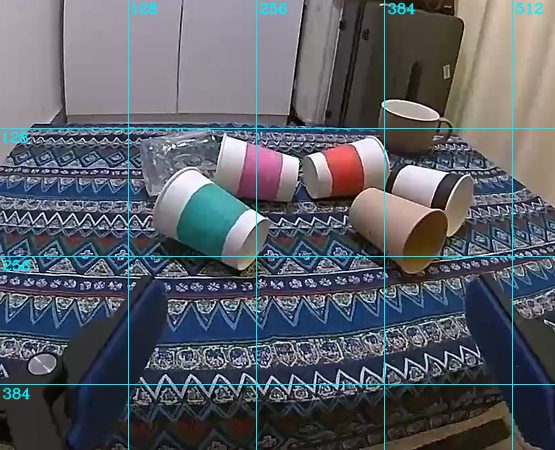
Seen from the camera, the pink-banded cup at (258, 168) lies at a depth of 0.45 m.
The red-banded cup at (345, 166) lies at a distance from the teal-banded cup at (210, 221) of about 0.19 m.
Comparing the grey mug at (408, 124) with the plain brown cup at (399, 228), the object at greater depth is the grey mug.
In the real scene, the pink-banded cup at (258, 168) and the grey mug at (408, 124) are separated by 0.29 m, point to point.
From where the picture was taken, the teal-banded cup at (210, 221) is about 0.36 m away.
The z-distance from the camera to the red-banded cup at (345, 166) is 0.48 m.
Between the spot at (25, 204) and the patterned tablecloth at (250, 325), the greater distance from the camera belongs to the spot at (25, 204).
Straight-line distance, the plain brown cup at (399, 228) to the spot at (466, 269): 0.11 m.
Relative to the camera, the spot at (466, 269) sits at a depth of 0.41 m.
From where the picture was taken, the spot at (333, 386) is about 0.28 m away.
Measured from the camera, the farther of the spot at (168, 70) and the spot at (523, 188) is the spot at (168, 70).
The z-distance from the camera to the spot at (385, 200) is 0.41 m.
